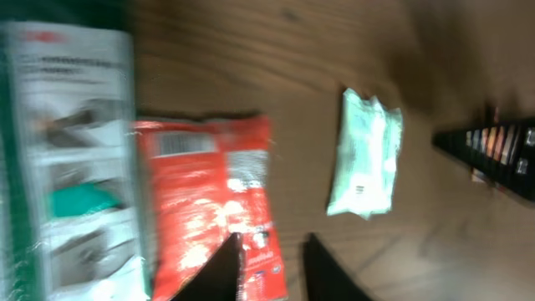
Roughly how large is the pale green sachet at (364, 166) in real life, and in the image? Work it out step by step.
Real size ≈ 13.8 cm
Opposite edges: (358, 214), (375, 97)
Size in the image = √((375 - 358)² + (214 - 97)²) = 118 px
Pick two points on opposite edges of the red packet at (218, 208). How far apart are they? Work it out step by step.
Real size ≈ 8.7 cm
Opposite edges: (156, 215), (267, 204)
Size in the image = √((267 - 156)² + (215 - 204)²) = 112 px
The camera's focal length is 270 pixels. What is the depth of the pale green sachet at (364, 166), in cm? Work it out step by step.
Depth = focal length × real size / size in the image = 270 × 13.8 / 118 = 31.6 cm
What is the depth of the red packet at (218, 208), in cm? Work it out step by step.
Depth = focal length × real size / size in the image = 270 × 8.7 / 112 = 21.0 cm
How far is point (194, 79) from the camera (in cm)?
23.7
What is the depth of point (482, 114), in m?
0.44
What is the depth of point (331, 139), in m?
0.30
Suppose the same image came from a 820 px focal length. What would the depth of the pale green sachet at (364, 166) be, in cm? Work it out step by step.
Depth = focal length × real size / size in the image = 820 × 13.8 / 118 = 95.9 cm
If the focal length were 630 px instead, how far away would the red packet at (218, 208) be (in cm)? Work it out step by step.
Depth = focal length × real size / size in the image = 630 × 8.7 / 112 = 48.9 cm
